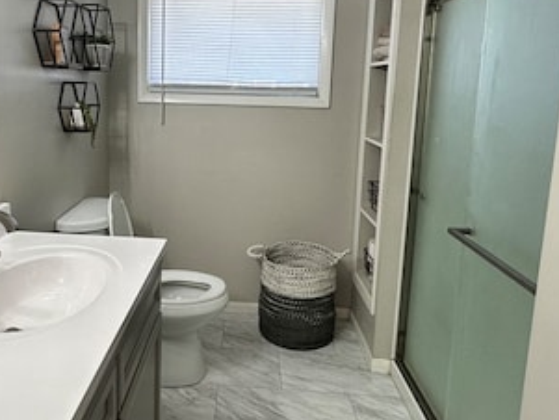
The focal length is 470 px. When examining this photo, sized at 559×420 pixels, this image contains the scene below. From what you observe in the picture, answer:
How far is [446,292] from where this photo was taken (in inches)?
79.7

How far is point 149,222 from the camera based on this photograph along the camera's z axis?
2861 millimetres

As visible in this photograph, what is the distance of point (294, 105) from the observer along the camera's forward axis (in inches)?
107

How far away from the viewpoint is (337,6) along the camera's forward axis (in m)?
2.61

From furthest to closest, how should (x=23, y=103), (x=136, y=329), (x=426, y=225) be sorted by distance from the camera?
(x=426, y=225), (x=23, y=103), (x=136, y=329)

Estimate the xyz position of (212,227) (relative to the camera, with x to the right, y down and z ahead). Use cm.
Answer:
(-44, 9, 290)

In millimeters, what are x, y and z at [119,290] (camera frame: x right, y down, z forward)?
(-415, 199, 1175)

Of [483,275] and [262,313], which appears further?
[262,313]

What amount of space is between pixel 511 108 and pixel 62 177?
177cm

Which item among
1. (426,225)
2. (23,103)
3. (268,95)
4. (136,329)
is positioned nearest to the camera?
(136,329)

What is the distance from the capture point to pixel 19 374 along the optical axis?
2.66 feet

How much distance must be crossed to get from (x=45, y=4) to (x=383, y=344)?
7.40 feet

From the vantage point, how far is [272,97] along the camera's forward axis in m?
2.73

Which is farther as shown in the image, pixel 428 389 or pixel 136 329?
pixel 428 389

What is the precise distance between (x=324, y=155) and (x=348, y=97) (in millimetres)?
364

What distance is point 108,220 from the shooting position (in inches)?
81.3

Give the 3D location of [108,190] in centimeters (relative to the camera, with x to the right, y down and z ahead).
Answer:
(-106, -13, 275)

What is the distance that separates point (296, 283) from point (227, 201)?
640mm

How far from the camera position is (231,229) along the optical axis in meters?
2.91

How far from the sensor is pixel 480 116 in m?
1.72

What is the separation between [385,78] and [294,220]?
97 centimetres

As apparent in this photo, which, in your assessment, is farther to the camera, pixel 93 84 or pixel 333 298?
pixel 333 298

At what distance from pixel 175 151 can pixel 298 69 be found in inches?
34.8
